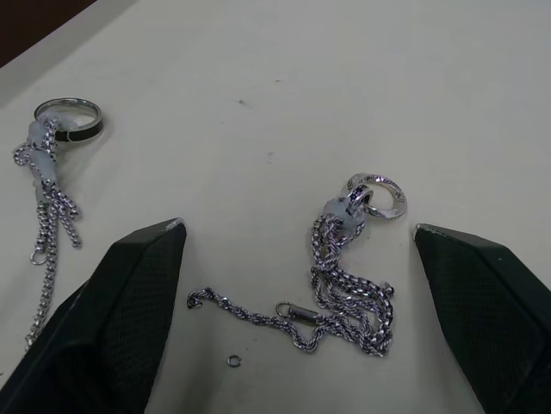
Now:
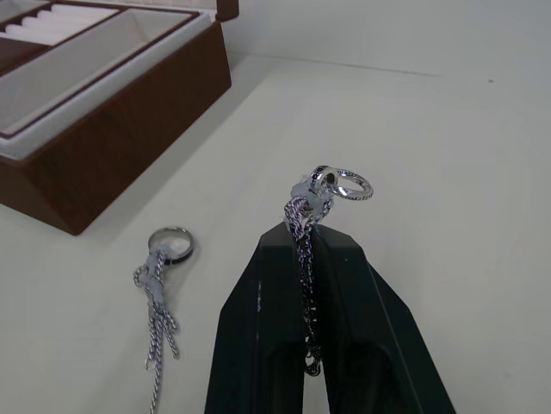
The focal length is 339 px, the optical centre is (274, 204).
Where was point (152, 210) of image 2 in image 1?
[46, 84]
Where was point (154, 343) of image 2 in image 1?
[44, 232]
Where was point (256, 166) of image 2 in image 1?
[186, 38]
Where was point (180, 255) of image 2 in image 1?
[81, 127]
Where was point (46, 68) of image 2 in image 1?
out of view
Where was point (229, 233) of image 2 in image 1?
[151, 108]
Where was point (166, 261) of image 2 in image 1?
[61, 134]
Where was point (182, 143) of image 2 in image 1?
[89, 13]
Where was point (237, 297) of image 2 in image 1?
on the gripper
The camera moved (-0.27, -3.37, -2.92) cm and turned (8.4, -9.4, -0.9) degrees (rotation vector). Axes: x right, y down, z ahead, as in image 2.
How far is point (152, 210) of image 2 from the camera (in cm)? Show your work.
In image 1: (46, 84)
Lens distortion: small
Without the rotation = (46, 84) rotated by (-8.4, 9.4, 0.9) degrees = (127, 143)
Shift in y = 143 − 210 = -67 px
Pixels from centre = 143 − 204 = -61 px
Depth = (focal length × move down − pixels from centre × move ahead) / shift = (339 × (-3.37) − (-61) × (-2.92)) / (-67) = (-1142.43 − 178.12) / (-67) = -1320.55 / (-67) = 19.7 cm
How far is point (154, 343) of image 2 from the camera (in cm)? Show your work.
In image 1: (44, 232)
Lens distortion: small
Without the rotation = (44, 232) rotated by (-8.4, 9.4, 0.9) degrees = (113, 275)
Shift in y = 275 − 343 = -68 px
Pixels from centre = 275 − 204 = 71 px
Depth = (focal length × move down − pixels from centre × move ahead) / shift = (339 × (-3.37) − 71 × (-2.92)) / (-68) = (-1142.43 − (-207.32)) / (-68) = -935.11 / (-68) = 13.8 cm
